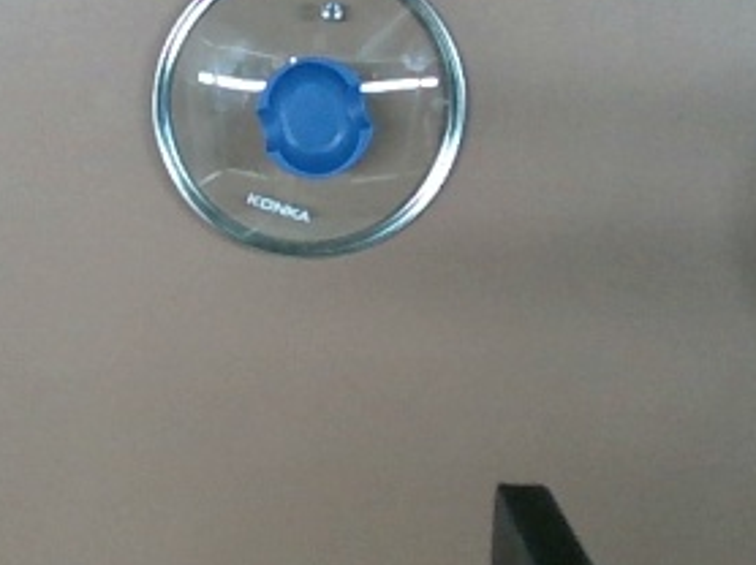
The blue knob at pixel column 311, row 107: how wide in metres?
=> 0.05
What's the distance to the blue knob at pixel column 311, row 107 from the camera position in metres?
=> 0.54
